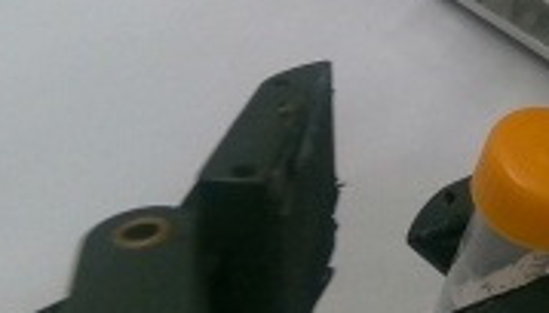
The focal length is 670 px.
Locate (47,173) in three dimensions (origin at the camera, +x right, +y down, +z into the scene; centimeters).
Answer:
(-8.7, 0.6, 29.0)

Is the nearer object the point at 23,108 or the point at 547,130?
the point at 547,130

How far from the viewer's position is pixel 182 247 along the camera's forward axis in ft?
0.243

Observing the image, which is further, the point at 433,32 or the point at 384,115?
the point at 433,32

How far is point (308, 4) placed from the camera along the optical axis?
0.347m

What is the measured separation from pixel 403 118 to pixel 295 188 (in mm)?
220

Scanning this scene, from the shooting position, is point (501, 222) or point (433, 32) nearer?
point (501, 222)

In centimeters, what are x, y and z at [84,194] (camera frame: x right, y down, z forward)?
(-7.1, 1.4, 28.2)

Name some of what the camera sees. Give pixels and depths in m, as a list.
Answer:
- capped tube [532,197]: 0.089 m

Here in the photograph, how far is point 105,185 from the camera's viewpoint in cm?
28.4

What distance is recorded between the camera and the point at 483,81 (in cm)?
30.4

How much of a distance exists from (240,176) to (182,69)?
9.89 inches

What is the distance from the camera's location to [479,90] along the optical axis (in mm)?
301

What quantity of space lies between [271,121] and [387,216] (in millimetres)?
181

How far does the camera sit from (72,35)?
0.343 meters

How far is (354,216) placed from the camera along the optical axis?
0.866ft

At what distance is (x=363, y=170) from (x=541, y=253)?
180mm

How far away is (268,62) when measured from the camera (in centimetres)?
32.3
